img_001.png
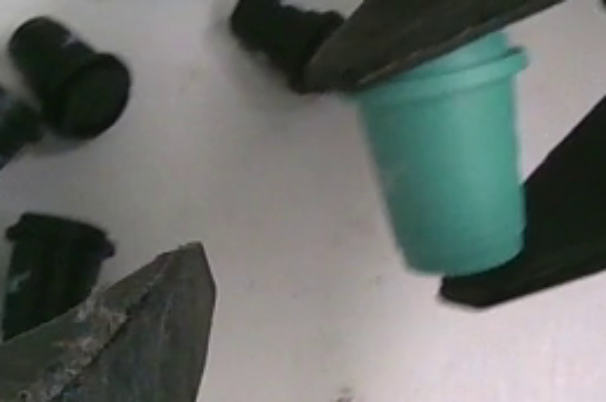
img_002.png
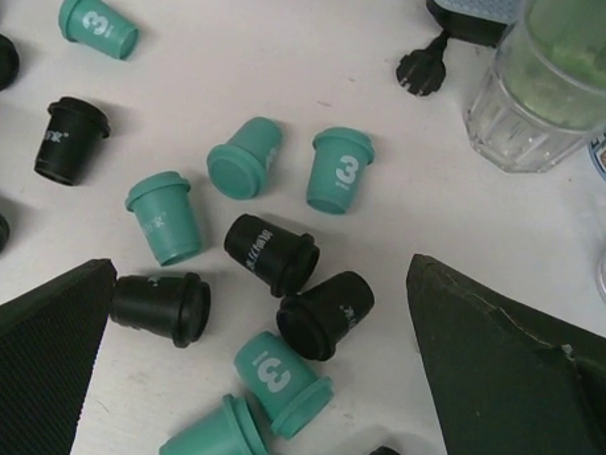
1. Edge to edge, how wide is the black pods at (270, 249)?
About 1 in
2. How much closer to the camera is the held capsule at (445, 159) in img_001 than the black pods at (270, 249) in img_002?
4 in
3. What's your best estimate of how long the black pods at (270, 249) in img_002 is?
About 2 in
